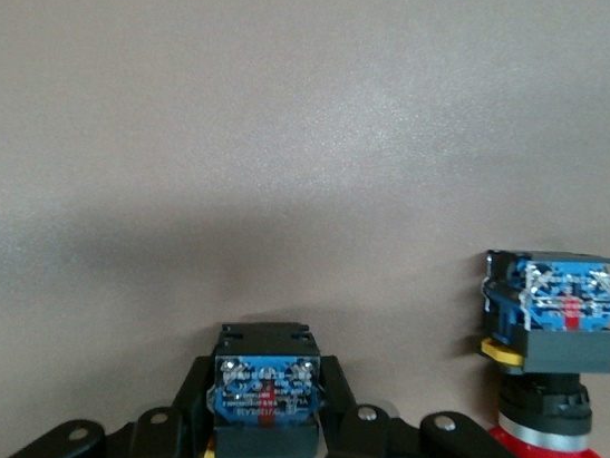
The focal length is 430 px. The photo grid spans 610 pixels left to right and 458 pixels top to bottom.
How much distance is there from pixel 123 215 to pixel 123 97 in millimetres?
43

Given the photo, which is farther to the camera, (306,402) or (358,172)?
(358,172)

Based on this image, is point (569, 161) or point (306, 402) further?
point (569, 161)

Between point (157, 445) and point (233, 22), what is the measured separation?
137 millimetres

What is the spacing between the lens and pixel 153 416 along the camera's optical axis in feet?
0.379

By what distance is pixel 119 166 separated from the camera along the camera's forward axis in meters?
0.156

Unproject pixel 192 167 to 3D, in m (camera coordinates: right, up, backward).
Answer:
(-0.041, 0.023, -0.158)

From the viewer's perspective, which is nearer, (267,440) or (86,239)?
(267,440)

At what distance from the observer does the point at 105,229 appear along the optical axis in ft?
0.516

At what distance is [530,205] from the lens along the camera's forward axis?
0.167 m

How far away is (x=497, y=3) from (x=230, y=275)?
14.3 centimetres

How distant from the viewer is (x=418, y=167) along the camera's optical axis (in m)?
0.163

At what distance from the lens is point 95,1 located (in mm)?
150

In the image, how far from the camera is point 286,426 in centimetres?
13.4

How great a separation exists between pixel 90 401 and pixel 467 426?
13.4 cm

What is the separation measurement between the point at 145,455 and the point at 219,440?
4.1 cm

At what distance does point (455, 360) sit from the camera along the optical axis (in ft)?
0.560

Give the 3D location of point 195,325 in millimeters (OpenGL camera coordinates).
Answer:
(-41, -37, -163)

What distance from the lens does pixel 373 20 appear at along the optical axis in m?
0.157

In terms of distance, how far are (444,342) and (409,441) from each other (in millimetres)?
66

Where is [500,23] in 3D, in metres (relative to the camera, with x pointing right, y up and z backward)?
(0.073, 0.077, -0.160)
